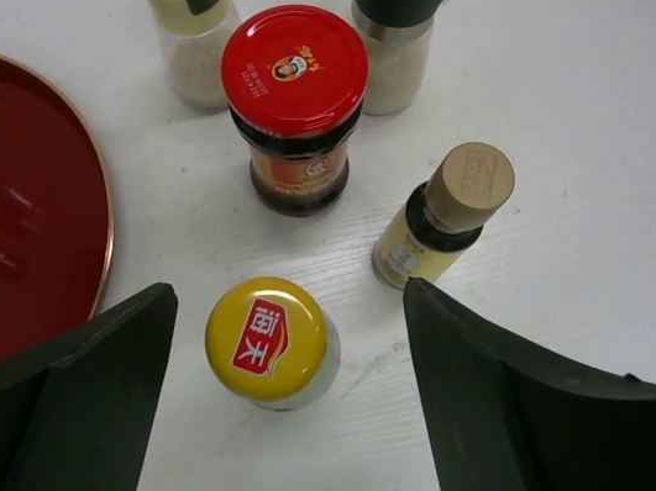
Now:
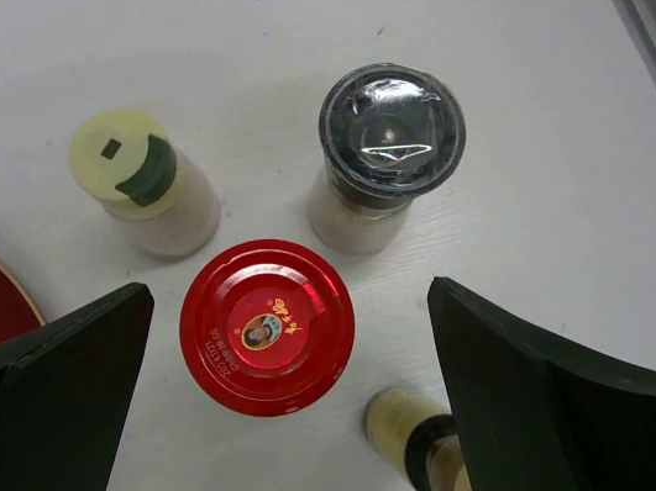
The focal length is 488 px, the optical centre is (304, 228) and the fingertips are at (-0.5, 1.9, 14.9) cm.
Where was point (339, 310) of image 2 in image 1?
[356, 58]
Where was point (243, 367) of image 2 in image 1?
[272, 92]
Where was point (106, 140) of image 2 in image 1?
out of view
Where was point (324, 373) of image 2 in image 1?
[337, 102]
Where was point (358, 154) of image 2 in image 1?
out of view
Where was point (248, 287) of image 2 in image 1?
[280, 35]
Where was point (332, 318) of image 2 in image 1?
[349, 63]
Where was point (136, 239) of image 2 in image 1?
[180, 86]
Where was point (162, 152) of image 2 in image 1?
out of view
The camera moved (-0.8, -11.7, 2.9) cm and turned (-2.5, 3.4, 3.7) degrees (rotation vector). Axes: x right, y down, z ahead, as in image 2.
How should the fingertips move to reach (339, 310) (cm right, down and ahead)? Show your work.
In image 1: (356, 58)
Lens distortion: small
Without the rotation = (356, 58) rotated by (2.5, -3.4, -3.7) degrees = (316, 32)
Shift in y = 32 − 310 = -278 px
Pixels from centre = 32 − 228 = -196 px
Depth = (focal length × move down − pixels from centre × move ahead) ÷ shift = (488 × (-11.7) − (-196) × 2.9) ÷ (-278) = (-5709.6 − (-568.4)) ÷ (-278) = -5141.2 ÷ (-278) = 18.5 cm
Right of the camera = (x − centre x) × depth ÷ focal length = (339 − 304) × 18.5 ÷ 488 = 1.3 cm
Down from the camera = (y − centre y) × depth ÷ focal length = (310 − 228) × 18.5 ÷ 488 = 3.1 cm
Offset = (right, down, depth) − fingertips = (1.3, 3.1, 18.5) − (-0.5, 1.9, 14.9) = (1.8, 1.2, 3.6) cm
Would closing now pinch that exact spot? no
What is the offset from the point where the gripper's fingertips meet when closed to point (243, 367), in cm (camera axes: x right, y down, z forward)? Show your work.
In image 1: (272, 92)
Lens distortion: small
Without the rotation = (272, 92) rotated by (2.5, -3.4, -3.7) degrees = (233, 71)
Shift in y = 71 − 367 = -296 px
Pixels from centre = 71 − 228 = -157 px
Depth = (focal length × move down − pixels from centre × move ahead) ÷ shift = (488 × (-11.7) − (-157) × 2.9) ÷ (-296) = (-5709.6 − (-455.3)) ÷ (-296) = -5254.3 ÷ (-296) = 17.8 cm
Right of the camera = (x − centre x) × depth ÷ focal length = (243 − 304) × 17.8 ÷ 488 = -2.2 cm
Down from the camera = (y − centre y) × depth ÷ focal length = (367 − 228) × 17.8 ÷ 488 = 5.1 cm
Offset = (right, down, depth) − fingertips = (-2.2, 5.1, 17.8) − (-0.5, 1.9, 14.9) = (-1.7, 3.2, 2.9) cm
Would closing now pinch that exact spot? no
